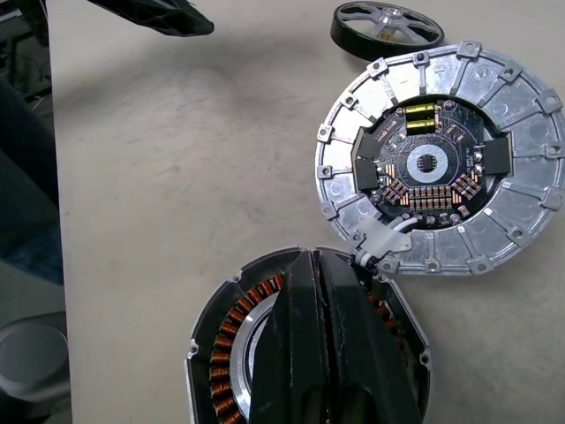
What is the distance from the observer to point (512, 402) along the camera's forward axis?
12.9 centimetres

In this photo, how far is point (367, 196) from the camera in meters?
0.148

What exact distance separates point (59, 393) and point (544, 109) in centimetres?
39.6

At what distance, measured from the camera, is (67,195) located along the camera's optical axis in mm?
254

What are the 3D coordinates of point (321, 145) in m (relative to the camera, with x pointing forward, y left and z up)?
(0.152, -0.019, 0.029)

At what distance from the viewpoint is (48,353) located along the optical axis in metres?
0.312

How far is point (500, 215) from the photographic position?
12.8 cm

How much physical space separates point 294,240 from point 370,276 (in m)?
0.056

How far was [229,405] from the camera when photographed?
131mm

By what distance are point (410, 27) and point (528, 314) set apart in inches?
8.30

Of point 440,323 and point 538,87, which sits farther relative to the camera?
point 440,323

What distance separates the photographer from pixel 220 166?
24.1cm

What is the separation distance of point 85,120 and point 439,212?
0.305 m

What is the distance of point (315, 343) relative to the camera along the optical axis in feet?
0.209

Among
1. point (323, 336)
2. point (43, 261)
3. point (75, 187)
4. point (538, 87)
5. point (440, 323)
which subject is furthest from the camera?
point (43, 261)

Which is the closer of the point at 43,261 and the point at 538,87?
the point at 538,87

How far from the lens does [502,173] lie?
131 millimetres

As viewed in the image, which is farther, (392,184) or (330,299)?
(392,184)

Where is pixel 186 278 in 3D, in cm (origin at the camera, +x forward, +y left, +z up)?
(19.2, 5.1, -3.7)

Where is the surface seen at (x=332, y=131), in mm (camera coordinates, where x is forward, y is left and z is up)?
(150, -23, 35)

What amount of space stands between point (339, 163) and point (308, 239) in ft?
0.177

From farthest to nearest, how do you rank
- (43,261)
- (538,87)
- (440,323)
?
(43,261)
(440,323)
(538,87)

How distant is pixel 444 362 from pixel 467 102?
4.09 inches
